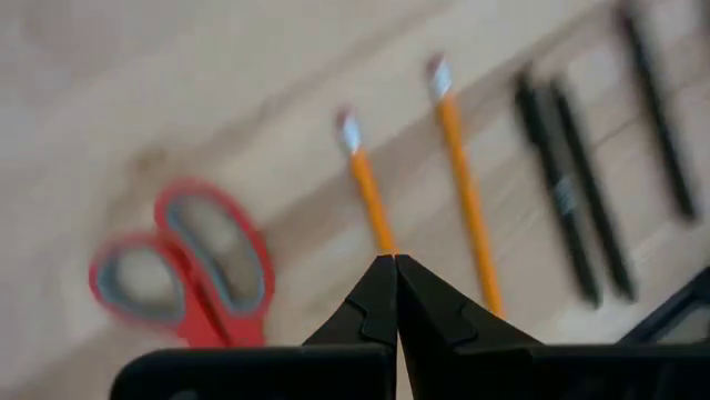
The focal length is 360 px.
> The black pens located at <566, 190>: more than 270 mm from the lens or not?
no
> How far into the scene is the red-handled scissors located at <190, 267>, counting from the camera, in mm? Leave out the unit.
171
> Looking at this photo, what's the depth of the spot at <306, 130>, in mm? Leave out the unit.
180
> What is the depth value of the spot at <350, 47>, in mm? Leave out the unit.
181
